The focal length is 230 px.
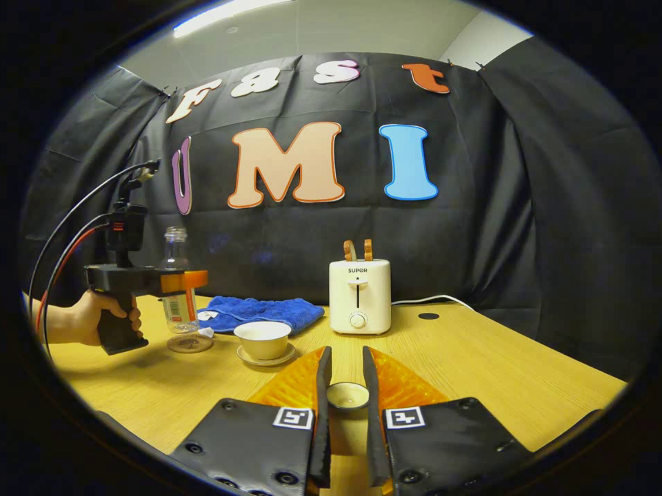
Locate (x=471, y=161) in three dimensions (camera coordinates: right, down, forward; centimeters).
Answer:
(46.4, -33.9, 57.5)

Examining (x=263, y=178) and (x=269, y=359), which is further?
(x=263, y=178)

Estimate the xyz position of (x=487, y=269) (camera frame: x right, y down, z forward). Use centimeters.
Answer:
(50.0, 7.6, 56.8)

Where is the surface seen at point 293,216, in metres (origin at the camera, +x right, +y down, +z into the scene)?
(-0.120, -0.112, 0.680)

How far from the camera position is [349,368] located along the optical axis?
0.287m

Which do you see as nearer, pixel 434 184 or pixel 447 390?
pixel 447 390

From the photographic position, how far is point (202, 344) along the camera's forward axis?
33.3 cm

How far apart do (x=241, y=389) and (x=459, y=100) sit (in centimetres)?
115.3

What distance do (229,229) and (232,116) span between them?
555 mm

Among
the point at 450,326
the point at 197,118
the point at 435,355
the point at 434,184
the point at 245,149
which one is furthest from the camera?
the point at 197,118

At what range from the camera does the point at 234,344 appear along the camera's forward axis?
0.366 metres

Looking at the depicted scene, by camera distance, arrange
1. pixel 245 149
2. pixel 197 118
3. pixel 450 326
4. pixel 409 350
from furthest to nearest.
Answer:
pixel 197 118
pixel 245 149
pixel 450 326
pixel 409 350

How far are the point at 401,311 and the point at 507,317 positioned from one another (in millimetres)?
390

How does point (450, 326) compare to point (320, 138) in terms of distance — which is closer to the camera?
point (450, 326)

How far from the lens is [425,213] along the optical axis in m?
0.617

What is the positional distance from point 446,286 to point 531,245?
344 millimetres

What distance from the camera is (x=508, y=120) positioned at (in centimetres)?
49.2

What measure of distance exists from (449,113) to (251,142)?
0.751m

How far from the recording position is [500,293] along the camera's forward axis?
557 mm

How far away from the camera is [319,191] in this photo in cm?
66.6

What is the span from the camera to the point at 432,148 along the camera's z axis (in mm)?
610

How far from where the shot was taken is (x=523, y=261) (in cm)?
50.7

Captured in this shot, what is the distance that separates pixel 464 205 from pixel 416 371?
1.878ft
